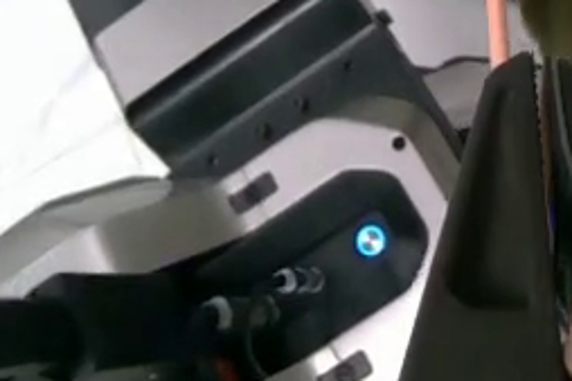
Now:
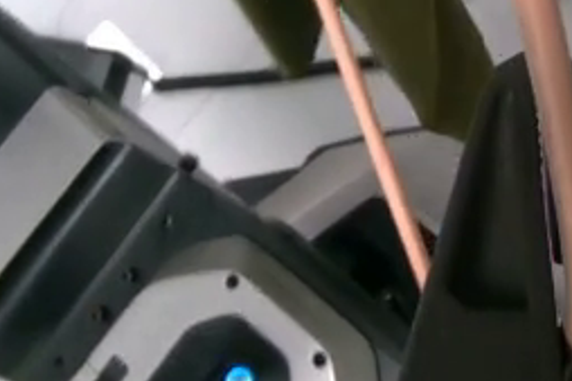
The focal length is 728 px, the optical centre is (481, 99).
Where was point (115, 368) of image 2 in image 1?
[266, 183]
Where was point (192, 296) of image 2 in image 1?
[356, 143]
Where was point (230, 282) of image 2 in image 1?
[397, 143]
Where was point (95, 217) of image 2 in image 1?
[288, 39]
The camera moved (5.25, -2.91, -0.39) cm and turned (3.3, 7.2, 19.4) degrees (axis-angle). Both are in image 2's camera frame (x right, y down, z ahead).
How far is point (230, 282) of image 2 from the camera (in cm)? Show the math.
In image 1: (397, 143)
Lens distortion: small
With the camera's turn undone = (397, 143) rotated by (-3.3, -7.2, -19.4) degrees = (331, 228)
Disparity in x = 331 - 230 = 101 px
Pixels from centre = 331 - 481 = -150 px
Depth = (focal length × move right - pixels from centre × move ahead) / disparity = (728 × 5.25 - (-150) × (-0.39)) / 101 = (3822 - 58.5) / 101 = 3763.5 / 101 = 37.3 cm
